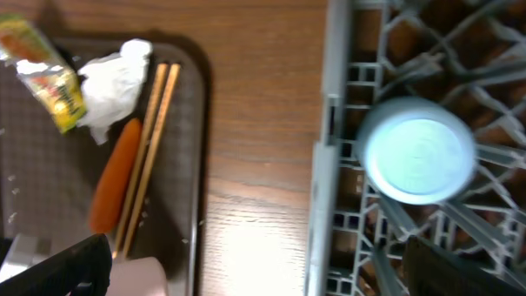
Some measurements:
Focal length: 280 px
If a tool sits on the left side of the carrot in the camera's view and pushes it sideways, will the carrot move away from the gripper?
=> No
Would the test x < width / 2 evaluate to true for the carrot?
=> Yes
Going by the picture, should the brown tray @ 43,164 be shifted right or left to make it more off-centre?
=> Left
